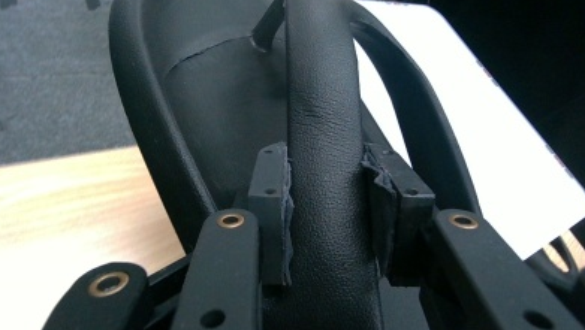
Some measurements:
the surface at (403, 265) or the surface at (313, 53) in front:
The surface at (403, 265)
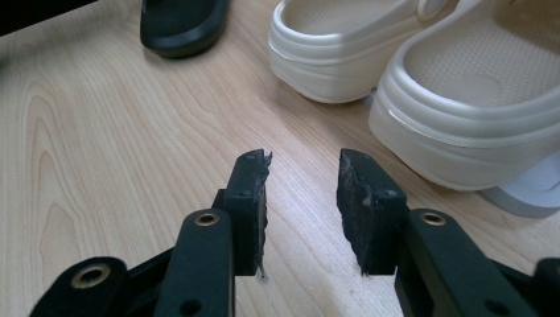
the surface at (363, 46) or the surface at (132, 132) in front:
The surface at (363, 46)
